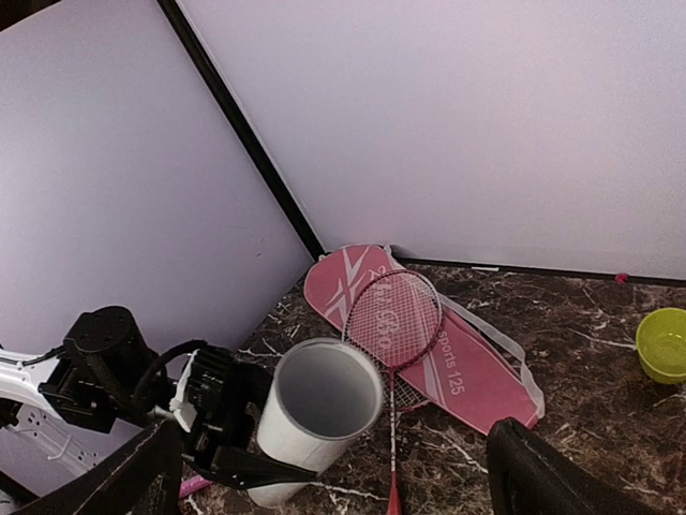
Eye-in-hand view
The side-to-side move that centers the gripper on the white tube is 0.6 cm left.
